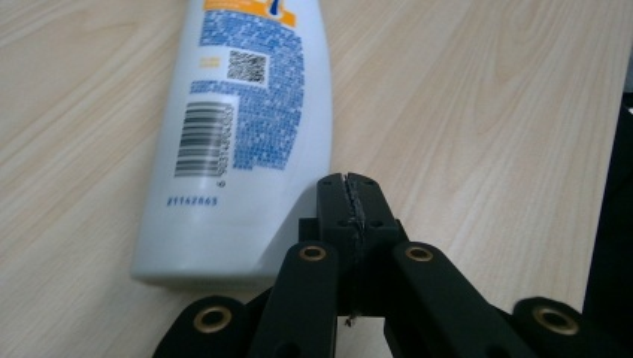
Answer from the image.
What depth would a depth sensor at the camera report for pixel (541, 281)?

Approx. 5.5 in.

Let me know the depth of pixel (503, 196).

Approx. 6.0 in.

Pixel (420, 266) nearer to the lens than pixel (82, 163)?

Yes.

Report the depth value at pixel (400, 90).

Approx. 6.6 in.

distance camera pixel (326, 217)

Approx. 3.3 in.

